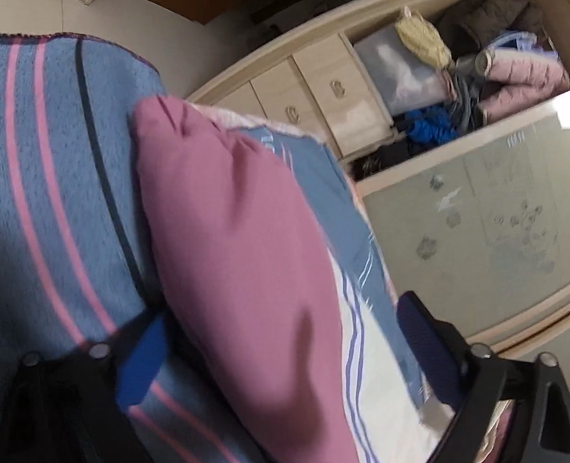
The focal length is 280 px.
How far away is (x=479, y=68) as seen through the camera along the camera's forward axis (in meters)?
0.64

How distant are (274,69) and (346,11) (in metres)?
0.34

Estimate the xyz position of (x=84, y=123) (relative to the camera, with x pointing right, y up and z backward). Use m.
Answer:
(-0.076, 0.039, -0.078)

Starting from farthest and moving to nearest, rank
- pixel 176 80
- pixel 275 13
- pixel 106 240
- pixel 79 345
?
pixel 275 13, pixel 176 80, pixel 106 240, pixel 79 345

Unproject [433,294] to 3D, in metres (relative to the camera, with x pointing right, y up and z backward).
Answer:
(0.543, -0.237, -0.897)

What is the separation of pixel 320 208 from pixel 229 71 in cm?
75.1

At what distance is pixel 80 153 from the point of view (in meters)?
0.07

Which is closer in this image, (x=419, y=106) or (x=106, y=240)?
(x=106, y=240)

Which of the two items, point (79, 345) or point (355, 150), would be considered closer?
point (79, 345)

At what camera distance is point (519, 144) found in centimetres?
66.2

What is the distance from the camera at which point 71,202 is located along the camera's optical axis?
0.07 metres

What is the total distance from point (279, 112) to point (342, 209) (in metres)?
0.56

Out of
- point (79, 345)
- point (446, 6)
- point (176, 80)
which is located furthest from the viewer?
point (176, 80)

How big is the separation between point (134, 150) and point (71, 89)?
0.04 m

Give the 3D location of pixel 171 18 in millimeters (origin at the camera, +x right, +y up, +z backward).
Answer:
(-679, 1238, -1166)

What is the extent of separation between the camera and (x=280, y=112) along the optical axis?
929mm

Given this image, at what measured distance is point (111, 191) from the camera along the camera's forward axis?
0.276ft

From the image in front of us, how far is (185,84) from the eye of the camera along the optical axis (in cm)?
112.8

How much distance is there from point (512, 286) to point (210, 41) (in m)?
2.07

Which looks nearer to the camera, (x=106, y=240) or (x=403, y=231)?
(x=106, y=240)

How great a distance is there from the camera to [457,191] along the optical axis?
78.1cm

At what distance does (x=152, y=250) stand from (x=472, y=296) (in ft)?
3.60

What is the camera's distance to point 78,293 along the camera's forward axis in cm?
6.3
